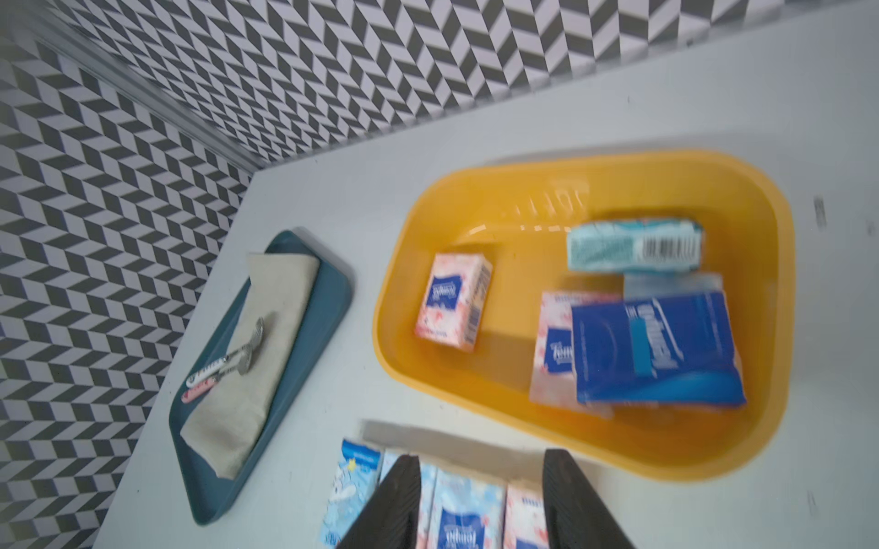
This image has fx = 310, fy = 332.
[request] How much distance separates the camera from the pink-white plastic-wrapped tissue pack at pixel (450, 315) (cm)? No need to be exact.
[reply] 24 centimeters, roughly.
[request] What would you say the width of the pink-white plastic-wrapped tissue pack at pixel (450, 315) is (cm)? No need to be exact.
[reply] It measures about 5 centimeters.
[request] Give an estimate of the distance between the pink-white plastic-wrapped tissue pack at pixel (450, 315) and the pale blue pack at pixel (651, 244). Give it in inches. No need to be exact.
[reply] ~6 inches
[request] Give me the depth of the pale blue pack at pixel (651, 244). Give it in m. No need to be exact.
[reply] I'd estimate 0.18 meters.
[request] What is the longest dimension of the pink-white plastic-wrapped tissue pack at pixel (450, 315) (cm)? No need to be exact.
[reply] Around 7 centimeters long.
